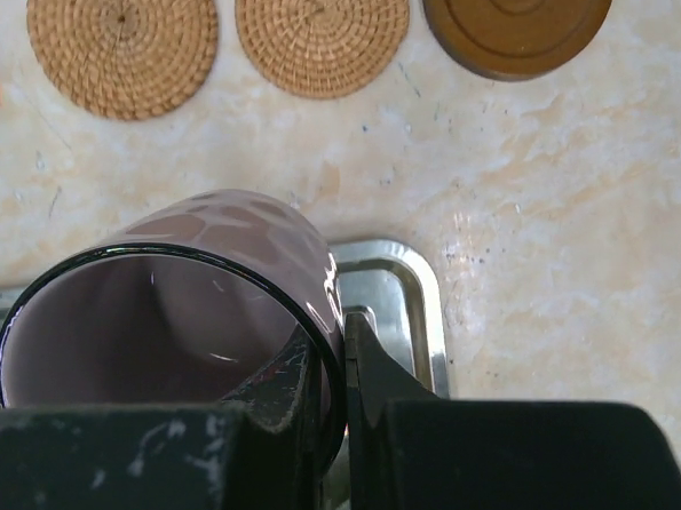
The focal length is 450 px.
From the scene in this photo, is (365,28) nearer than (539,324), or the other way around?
(365,28)

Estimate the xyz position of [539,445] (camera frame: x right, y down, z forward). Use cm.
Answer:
(1.5, 1.4, 3.2)

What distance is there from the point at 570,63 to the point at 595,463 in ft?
0.968

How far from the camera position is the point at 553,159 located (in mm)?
273

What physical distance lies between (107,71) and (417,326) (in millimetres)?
238

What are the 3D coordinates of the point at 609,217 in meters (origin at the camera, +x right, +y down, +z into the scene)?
(0.169, -0.023, 0.276)

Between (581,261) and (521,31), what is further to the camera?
(581,261)

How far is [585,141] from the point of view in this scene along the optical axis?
0.892ft

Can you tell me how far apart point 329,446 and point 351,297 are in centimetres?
16.1

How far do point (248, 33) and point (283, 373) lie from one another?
0.230 metres

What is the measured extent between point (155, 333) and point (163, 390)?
0.023 meters

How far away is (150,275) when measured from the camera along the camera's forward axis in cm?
17.2

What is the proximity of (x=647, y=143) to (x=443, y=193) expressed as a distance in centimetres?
13.0

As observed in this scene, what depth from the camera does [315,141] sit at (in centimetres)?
27.1

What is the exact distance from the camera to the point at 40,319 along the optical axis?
116 mm

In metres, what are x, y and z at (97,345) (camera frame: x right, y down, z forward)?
(-0.078, 0.029, 0.144)

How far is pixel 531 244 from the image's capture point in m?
0.278

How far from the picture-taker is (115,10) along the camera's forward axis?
25.9cm

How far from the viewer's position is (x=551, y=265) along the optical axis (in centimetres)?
27.9

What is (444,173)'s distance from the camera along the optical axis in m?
0.273
